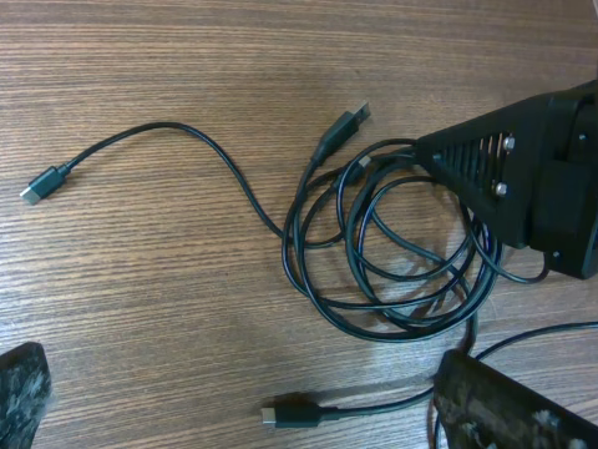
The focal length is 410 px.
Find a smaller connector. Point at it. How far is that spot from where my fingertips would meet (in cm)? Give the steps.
Where the fingertips would meet: pixel (243, 368), depth ≈ 9.5 cm
Smaller connector: pixel (49, 181), depth ≈ 21.0 cm
Ahead = object depth − fingertip depth = 21.0 − 9.5 = 11.5 cm
Right of the fingertips ≈ -10.2 cm
Down from the fingertips ≈ -5.7 cm
Distance = √(ahead² + right² + down²) = √(11.5² + (-10.2)² + (-5.7)²) = 16.4 cm
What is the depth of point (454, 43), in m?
0.303
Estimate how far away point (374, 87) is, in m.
0.277
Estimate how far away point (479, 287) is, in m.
0.245
